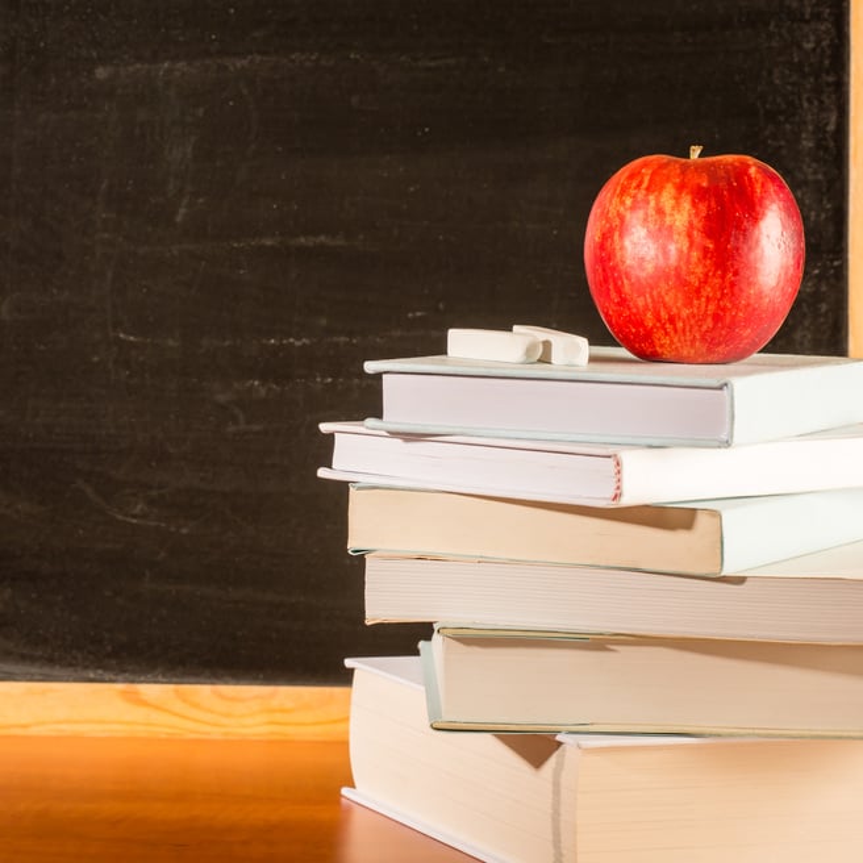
1. Compute the norm of the vector from the red apple at <695, 255> to the chalk piece at <493, 345>. In inches, please.
3.1 inches
2. Order pixel <387, 579> and pixel <12, 207> by distance to the camera: which is closest?
pixel <387, 579>
3. Which one's further back, pixel <682, 1> or the chalk piece at <493, 345>?
pixel <682, 1>
4. Please tell me the depth of the red apple at <695, 255> as seen from the camera. In inches, please.
29.6 inches
